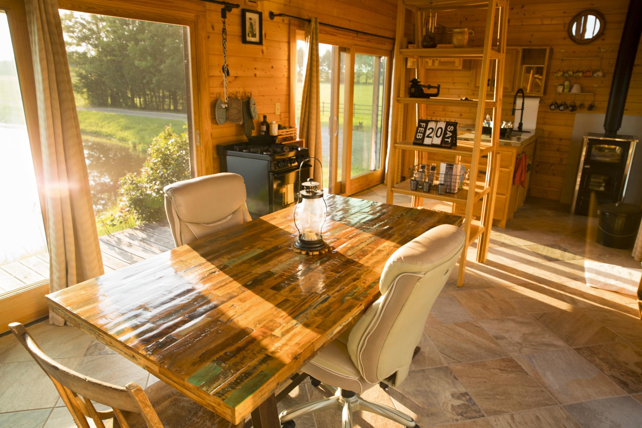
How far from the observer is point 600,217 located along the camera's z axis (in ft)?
14.8

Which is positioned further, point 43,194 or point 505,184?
point 505,184

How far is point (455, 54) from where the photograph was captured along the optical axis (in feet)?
10.7

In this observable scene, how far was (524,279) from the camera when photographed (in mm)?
3699

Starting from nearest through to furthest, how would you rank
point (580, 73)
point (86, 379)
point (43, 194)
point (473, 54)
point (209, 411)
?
1. point (86, 379)
2. point (209, 411)
3. point (43, 194)
4. point (473, 54)
5. point (580, 73)

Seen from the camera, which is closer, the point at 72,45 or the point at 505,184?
the point at 72,45

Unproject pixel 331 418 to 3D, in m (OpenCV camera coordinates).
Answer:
(0.05, 1.02, 2.12)

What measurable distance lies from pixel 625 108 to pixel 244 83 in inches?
191

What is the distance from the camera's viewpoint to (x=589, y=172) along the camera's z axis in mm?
5238

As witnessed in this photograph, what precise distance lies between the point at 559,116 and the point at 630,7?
1.44 m

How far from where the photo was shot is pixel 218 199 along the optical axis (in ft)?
7.83

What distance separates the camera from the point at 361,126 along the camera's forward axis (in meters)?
6.19

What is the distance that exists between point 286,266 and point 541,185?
5627mm

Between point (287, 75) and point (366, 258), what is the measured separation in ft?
10.4

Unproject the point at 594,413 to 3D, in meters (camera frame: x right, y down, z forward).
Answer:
(1.40, 1.02, 2.19)

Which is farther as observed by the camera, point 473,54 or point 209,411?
point 473,54

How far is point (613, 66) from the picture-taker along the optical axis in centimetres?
548

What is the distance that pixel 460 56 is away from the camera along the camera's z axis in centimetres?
340

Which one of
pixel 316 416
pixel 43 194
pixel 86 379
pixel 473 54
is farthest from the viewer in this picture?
pixel 473 54

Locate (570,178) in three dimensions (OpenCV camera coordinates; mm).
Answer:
(3497, -504, 6012)

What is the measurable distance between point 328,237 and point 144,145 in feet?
6.46

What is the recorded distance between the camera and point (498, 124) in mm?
3545

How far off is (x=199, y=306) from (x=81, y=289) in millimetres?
485
